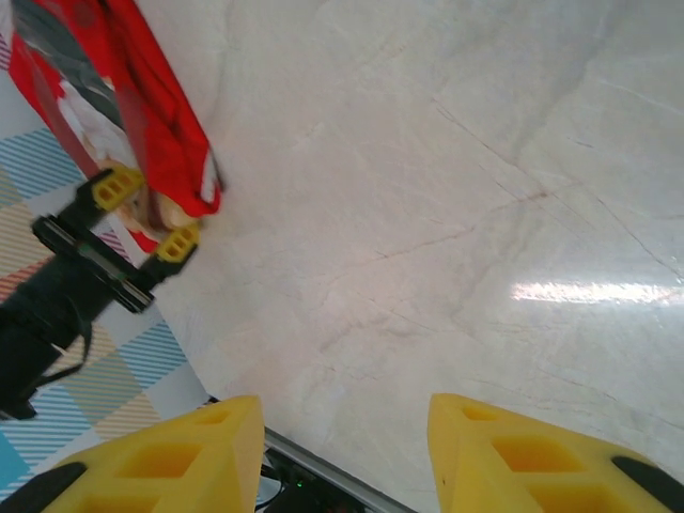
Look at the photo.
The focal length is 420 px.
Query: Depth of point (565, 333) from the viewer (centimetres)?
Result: 17.9 centimetres.
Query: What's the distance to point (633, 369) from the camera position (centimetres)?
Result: 16.6 centimetres.
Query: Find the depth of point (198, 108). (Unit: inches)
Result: 11.6 inches.
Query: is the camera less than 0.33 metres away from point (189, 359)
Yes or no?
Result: No.
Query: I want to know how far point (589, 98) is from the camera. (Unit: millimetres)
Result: 133 millimetres.
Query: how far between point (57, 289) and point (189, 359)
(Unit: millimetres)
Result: 415 millimetres.
